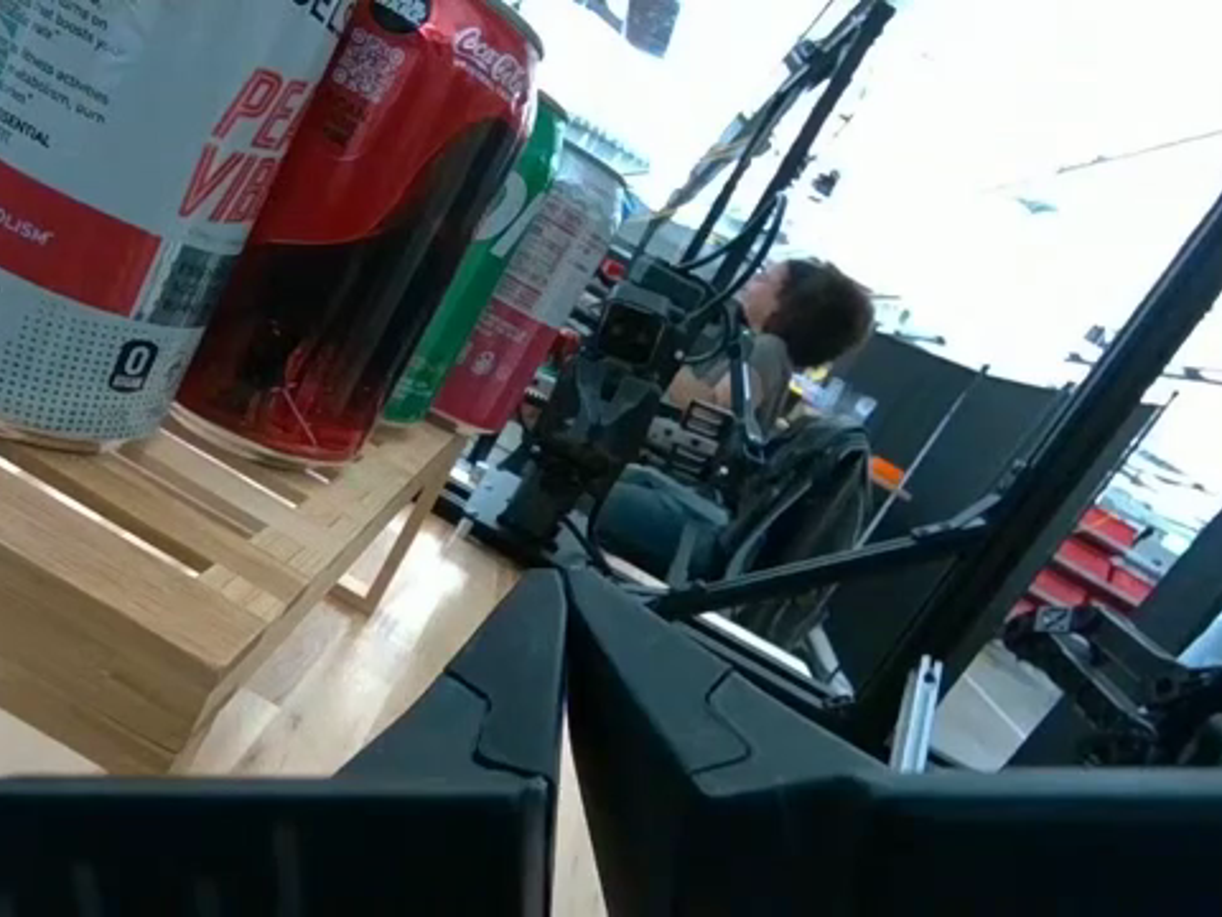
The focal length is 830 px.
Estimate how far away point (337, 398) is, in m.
0.204
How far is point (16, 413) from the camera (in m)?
0.154
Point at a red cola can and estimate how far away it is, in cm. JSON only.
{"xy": [416, 126], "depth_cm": 17.9}
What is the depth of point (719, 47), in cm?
483.5
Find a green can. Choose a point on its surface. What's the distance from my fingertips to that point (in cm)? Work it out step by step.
Where the fingertips would meet: pixel (568, 609), depth ≈ 11.0 cm
Green can: pixel (472, 296), depth ≈ 27.3 cm
Ahead = object depth - fingertip depth = 27.3 - 11.0 = 16.3 cm
Right of the fingertips ≈ -1.6 cm
Down from the fingertips ≈ -7.5 cm
Total distance = √(ahead² + right² + down²) = √(16.3² + (-1.6)² + (-7.5)²) = 18.0 cm
